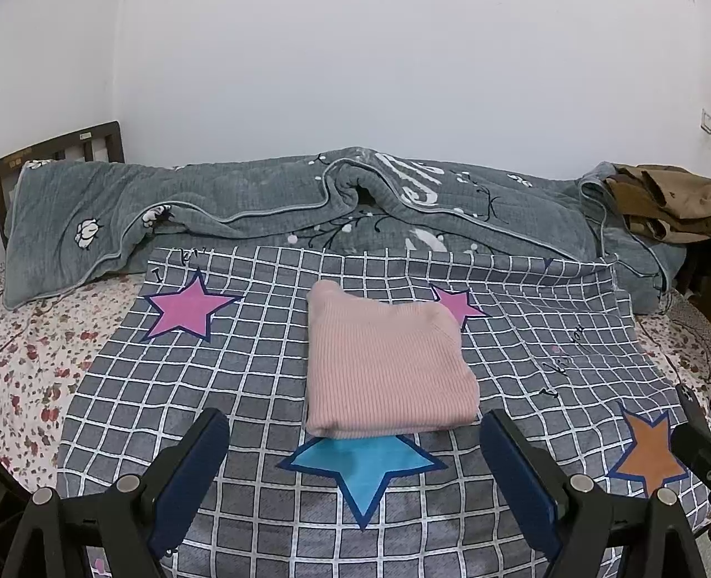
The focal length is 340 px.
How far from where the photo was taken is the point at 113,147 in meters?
0.929

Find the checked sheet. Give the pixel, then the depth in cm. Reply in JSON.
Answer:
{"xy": [260, 556], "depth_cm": 24.0}

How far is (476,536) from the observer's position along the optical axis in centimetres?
26.4

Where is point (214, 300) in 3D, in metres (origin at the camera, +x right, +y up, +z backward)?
(-0.242, -0.017, -0.553)

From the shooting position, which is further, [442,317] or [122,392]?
[442,317]

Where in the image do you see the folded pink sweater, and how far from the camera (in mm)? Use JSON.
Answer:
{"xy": [386, 366], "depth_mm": 392}

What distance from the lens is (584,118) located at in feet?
2.814

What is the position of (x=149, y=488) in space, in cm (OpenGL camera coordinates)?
(-5.4, -5.0, -6.5)

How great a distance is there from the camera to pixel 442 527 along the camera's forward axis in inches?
10.52

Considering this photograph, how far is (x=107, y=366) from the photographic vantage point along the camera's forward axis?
396mm

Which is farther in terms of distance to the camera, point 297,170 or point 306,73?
point 306,73

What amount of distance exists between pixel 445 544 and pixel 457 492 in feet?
0.187

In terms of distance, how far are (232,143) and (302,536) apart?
1.074m

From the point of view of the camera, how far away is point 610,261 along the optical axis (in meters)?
0.632

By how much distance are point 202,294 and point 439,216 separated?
488 millimetres

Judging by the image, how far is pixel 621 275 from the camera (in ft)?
2.029

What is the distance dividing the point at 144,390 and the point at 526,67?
124.1 centimetres

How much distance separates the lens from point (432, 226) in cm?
69.3

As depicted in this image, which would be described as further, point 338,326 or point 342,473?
point 338,326
